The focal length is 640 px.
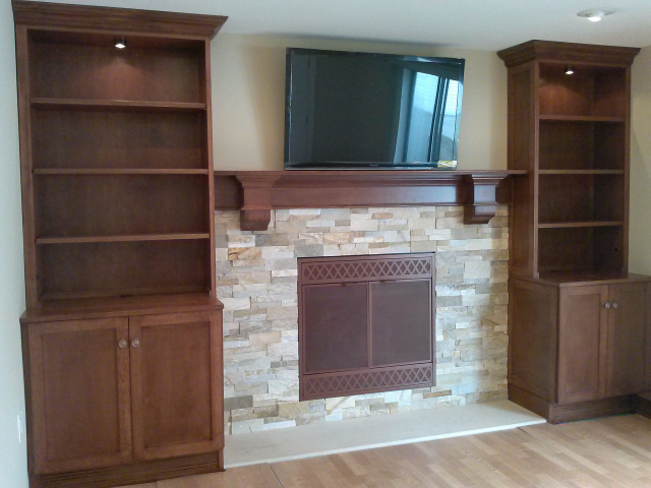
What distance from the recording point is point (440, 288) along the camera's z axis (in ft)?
13.1

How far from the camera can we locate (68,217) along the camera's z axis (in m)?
3.32

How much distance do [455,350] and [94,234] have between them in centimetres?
229

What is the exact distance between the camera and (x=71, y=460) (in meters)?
2.95

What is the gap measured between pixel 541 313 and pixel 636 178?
111 centimetres

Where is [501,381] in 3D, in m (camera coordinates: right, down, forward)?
(1.17, 0.91, 4.20)

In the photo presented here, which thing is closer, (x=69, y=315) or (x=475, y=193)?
(x=69, y=315)

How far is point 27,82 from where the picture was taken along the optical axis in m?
3.00

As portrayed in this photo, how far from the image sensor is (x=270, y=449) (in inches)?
135

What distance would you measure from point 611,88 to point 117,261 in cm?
327

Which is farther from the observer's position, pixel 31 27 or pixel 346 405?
pixel 346 405

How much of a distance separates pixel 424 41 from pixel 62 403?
275 centimetres

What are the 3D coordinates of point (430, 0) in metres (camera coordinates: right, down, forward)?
(0.49, -1.13, 2.96)

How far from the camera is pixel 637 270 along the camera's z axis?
4.11m

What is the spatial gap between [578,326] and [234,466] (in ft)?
6.96

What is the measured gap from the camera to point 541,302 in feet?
12.6

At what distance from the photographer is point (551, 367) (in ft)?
12.4

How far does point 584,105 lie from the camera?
4250 mm

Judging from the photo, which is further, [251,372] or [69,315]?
[251,372]

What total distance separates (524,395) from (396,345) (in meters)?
0.91

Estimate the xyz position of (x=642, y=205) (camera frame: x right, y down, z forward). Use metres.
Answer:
(2.02, -0.24, 4.05)
